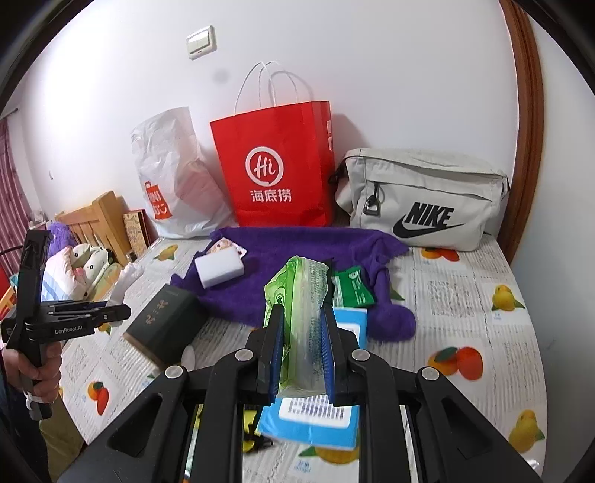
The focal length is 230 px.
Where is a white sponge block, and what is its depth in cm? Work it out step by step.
Pixel: (218, 267)
Endpoints: (214, 252), (225, 281)
Size in pixels = sqrt((225 - 214)**2 + (281 - 252)**2) = 31 px
Real size ~ 5.5 cm
Depth = focal length * real size / size in pixels = 230 * 5.5 / 31 = 40.8 cm
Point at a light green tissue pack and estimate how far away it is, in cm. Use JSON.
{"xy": [298, 285], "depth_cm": 11.4}
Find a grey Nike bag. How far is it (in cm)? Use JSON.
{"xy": [430, 198], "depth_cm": 35.8}
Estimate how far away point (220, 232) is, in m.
0.48
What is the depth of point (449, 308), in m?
0.30
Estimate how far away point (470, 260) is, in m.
0.37
